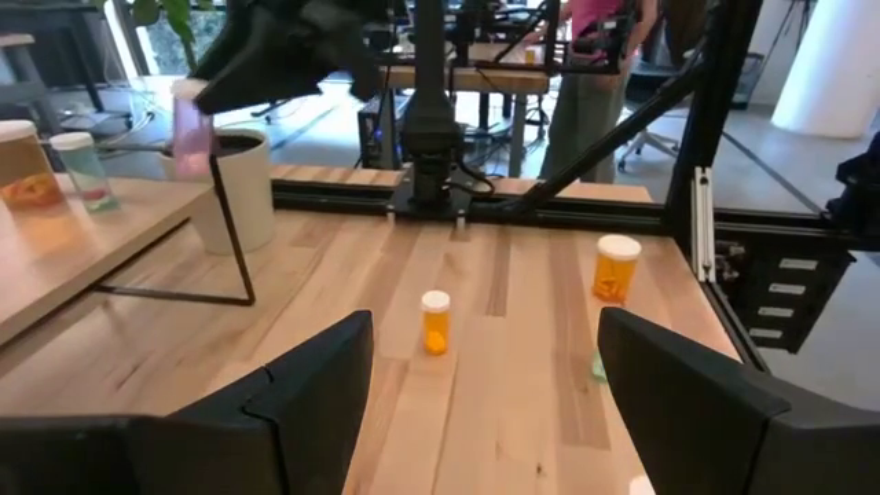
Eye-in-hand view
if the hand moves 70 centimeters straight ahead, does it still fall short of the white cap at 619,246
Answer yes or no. No.
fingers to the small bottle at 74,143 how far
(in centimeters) 40.6 centimeters.
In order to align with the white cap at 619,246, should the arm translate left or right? Right.
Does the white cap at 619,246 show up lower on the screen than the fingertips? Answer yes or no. No.
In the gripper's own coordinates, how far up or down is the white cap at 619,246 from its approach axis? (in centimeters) Down: 10.7 centimeters.
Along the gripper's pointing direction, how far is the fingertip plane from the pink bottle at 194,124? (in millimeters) 212 millimeters.
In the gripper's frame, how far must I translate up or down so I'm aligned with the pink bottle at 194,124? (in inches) Up: 1.4 inches.
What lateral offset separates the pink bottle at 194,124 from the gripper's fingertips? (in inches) Left: 7.0 inches.
